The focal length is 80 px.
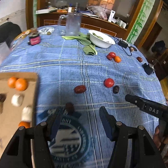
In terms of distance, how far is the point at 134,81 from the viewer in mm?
269

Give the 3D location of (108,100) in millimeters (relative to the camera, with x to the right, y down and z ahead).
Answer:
(74, 48, 223)

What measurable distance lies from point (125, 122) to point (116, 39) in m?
0.584

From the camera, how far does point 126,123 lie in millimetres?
191

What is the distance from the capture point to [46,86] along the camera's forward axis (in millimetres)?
203

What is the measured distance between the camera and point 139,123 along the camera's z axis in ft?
0.648

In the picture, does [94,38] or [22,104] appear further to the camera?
[94,38]

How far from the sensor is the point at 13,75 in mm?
162

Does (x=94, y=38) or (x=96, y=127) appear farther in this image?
(x=94, y=38)

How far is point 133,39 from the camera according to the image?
0.858 meters

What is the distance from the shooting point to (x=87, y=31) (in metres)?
0.475

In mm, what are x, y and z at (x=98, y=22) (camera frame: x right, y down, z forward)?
(168, -694, 681)

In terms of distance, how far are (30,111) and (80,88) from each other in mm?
138

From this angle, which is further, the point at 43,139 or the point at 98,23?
the point at 98,23

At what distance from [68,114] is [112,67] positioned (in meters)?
0.251

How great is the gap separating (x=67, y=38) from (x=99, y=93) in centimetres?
33.1

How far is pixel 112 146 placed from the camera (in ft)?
0.484
